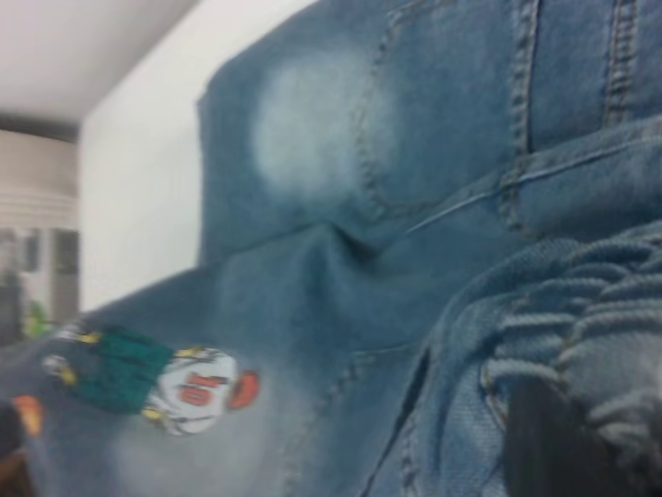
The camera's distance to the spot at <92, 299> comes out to 80.3 cm.
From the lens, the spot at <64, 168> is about 97.3 cm away.
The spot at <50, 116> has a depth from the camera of 93.2 cm.
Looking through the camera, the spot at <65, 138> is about 99.8 cm away.
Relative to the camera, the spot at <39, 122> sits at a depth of 95.2 cm.
